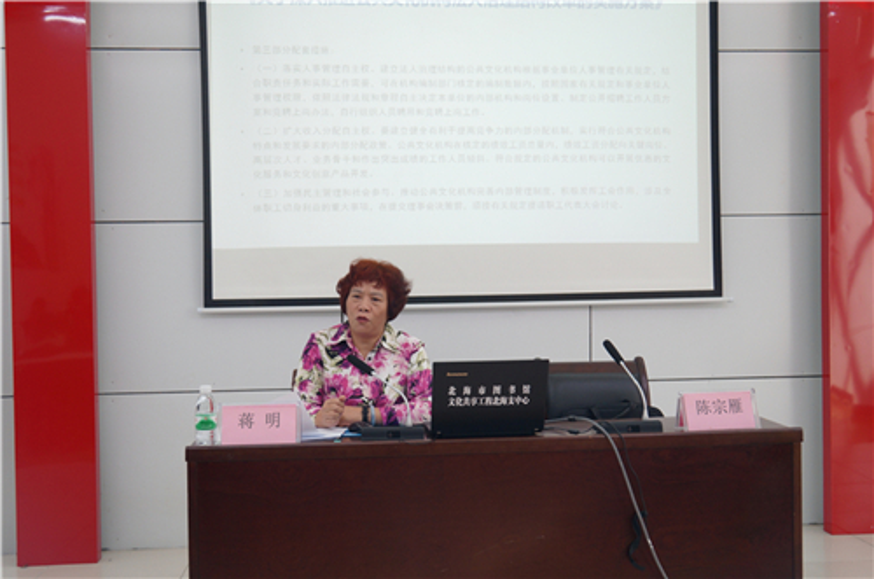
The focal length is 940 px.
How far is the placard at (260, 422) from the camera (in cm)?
268.5
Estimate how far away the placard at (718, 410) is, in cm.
280.3
